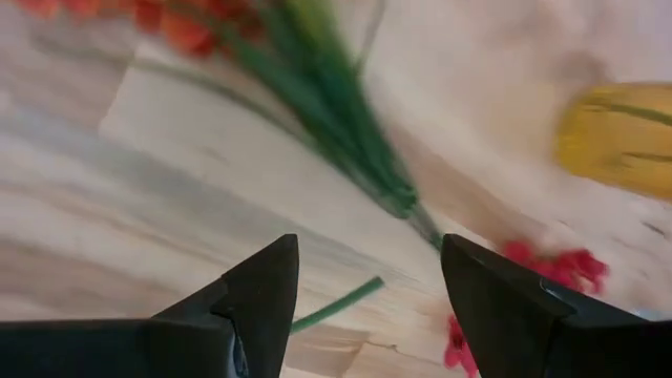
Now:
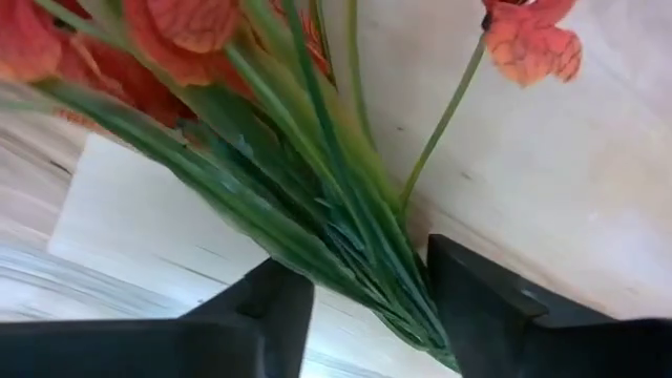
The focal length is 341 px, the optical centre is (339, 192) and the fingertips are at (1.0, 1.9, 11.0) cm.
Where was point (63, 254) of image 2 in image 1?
[110, 134]
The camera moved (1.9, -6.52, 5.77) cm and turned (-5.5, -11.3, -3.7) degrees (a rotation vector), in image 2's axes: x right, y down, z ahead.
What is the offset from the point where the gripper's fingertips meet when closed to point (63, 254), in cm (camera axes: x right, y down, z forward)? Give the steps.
Match in image 1: (110, 134)
Lens distortion: small
With the camera's turn undone = (110, 134) rotated by (5.5, 11.3, 3.7) degrees = (198, 96)
Shift in y = 96 - 254 = -158 px
Pixels from centre = 96 - 192 = -96 px
Depth = (focal length · move down - pixels from centre · move ahead) / shift = (341 · (-6.52) - (-96) · 5.77) / (-158) = (-2223.32 - (-553.92)) / (-158) = -1669.4 / (-158) = 10.6 cm
Right of the camera = (x - centre x) · depth / focal length = (63 - 339) · 10.6 / 341 = -8.6 cm
Down from the camera = (y - centre y) · depth / focal length = (254 - 192) · 10.6 / 341 = 1.9 cm
Offset = (right, down, depth) - fingertips = (-8.6, 1.9, 10.6) - (1.0, 1.9, 11.0) = (-9.6, 0.0, -0.4) cm
Is that point where the fingertips would close? no
